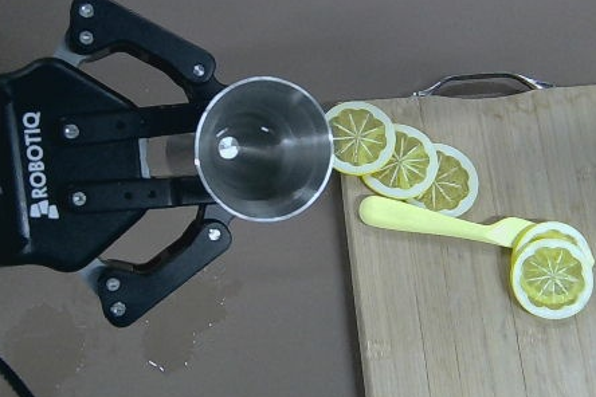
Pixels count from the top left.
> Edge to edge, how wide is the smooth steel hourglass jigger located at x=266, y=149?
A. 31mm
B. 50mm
B. 50mm
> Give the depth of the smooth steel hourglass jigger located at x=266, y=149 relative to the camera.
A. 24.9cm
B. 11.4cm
A. 24.9cm
